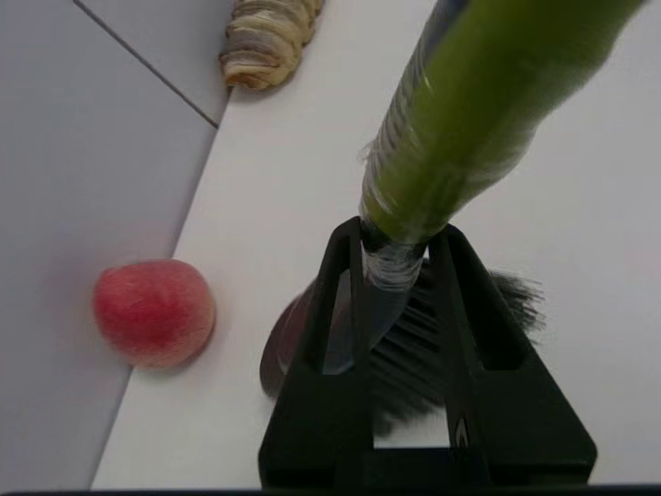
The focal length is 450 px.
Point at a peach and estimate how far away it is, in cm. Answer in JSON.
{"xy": [153, 312], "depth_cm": 27.0}
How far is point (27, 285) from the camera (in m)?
0.261
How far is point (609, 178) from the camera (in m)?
0.272
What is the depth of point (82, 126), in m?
0.277
